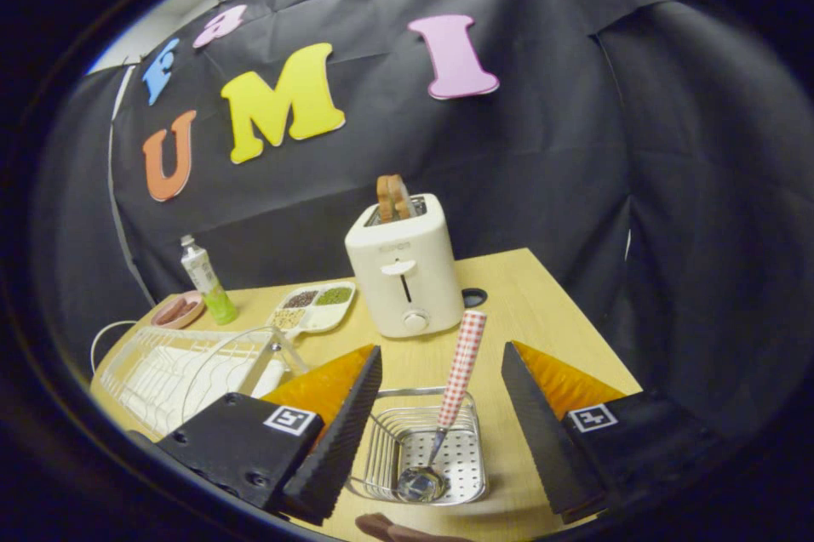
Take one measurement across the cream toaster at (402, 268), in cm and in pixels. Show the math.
Physical size ≈ 11.3 cm
Edges: (356, 279), (453, 257)
Size in the image = √((453 - 356)² + (279 - 257)²) = 99 px
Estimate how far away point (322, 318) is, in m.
0.39
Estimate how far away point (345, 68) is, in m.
0.48
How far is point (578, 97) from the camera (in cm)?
50.0
